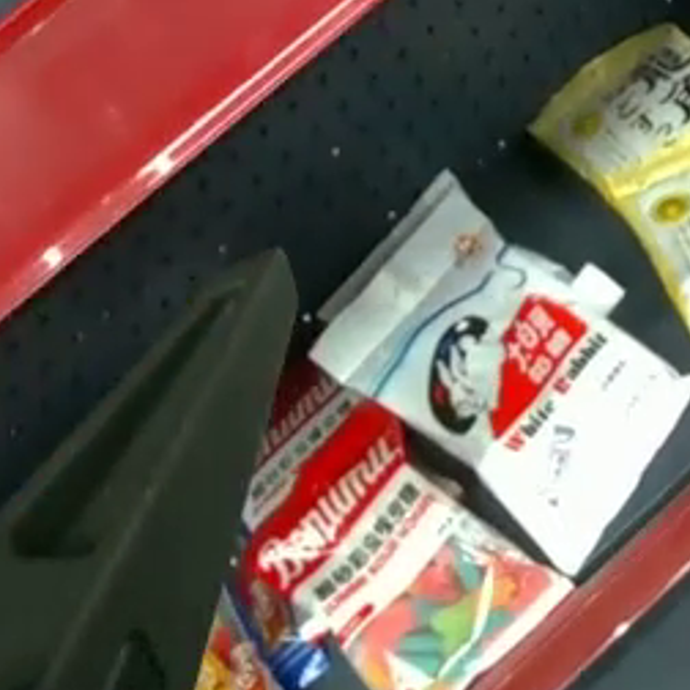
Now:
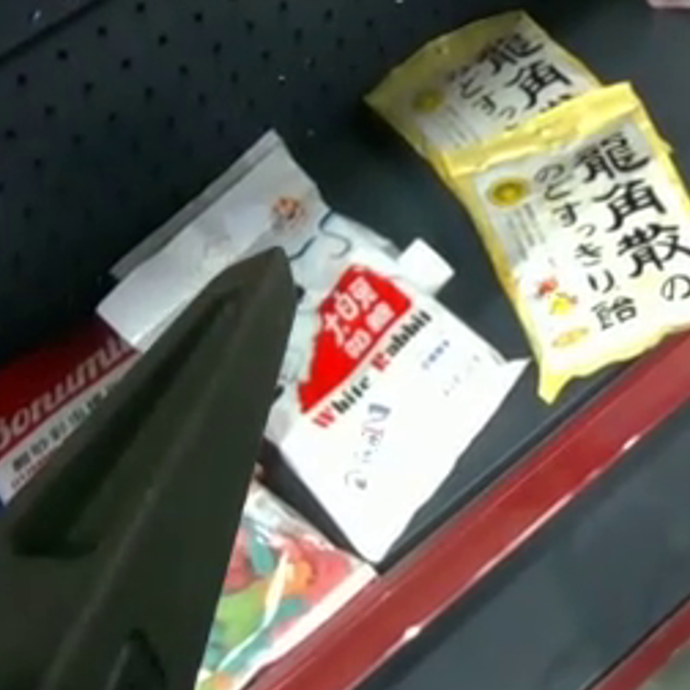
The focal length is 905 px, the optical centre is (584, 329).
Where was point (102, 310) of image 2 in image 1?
[313, 354]
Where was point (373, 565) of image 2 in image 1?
[570, 577]
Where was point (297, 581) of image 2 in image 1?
[502, 595]
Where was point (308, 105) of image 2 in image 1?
[476, 142]
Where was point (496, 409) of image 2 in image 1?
[676, 424]
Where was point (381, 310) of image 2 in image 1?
[560, 336]
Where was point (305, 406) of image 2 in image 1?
[496, 432]
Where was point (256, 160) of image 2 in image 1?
[434, 201]
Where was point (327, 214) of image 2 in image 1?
[502, 248]
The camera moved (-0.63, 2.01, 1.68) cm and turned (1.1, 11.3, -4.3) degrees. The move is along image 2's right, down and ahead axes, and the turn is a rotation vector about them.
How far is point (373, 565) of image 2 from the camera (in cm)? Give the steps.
Same point in image 1: (570, 577)
Lens distortion: small
Without the rotation = (570, 577) rotated by (-1.1, -11.3, 4.3) degrees = (368, 594)
Disparity in y = 594 - 565 = 29 px
Pixels from centre = 594 - 329 = 265 px
Depth = (focal length × move down - pixels from centre × move ahead) / disparity = (905 × 2.01 - 265 × 1.68) / 29 = (1819.05 - 445.2) / 29 = 1373.85 / 29 = 47.4 cm
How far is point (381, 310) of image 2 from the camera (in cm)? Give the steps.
Same point in image 1: (560, 336)
Lens distortion: small
Without the rotation = (560, 336) rotated by (-1.1, -11.3, 4.3) degrees = (377, 345)
Disparity in y = 345 - 310 = 35 px
Pixels from centre = 345 - 329 = 16 px
Depth = (focal length × move down - pixels from centre × move ahead) / disparity = (905 × 2.01 - 16 × 1.68) / 35 = (1819.05 - 26.88) / 35 = 1792.17 / 35 = 51.2 cm
